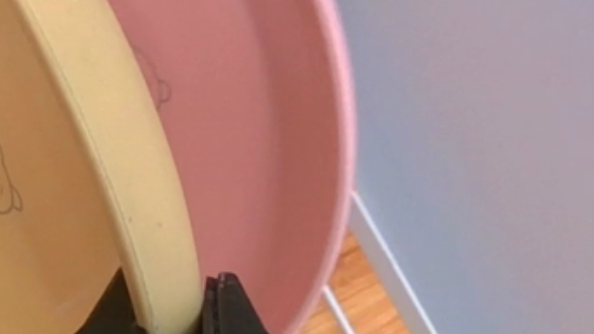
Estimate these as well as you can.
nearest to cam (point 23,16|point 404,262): point 23,16
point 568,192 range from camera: 16.3 in
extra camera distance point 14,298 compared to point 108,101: 3.4 in
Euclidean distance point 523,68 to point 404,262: 5.6 in
